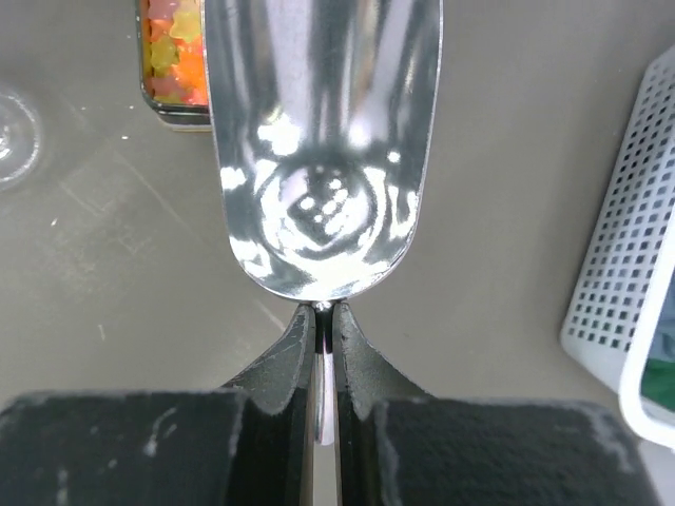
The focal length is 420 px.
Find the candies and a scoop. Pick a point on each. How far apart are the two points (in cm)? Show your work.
Candies: pixel (175, 47), depth ≈ 26.6 cm
Scoop: pixel (321, 147), depth ≈ 11.6 cm
Offset across the image ≈ 14.5 cm
Depth offset = 26.6 - 11.6 = 15.0 cm
Straight-line distance = sqrt(offset across the image^2 + depth offset^2) = sqrt(14.5^2 + 15.0^2) = 20.9 cm
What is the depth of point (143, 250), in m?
0.283
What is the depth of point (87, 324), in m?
0.276
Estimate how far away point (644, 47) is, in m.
0.375
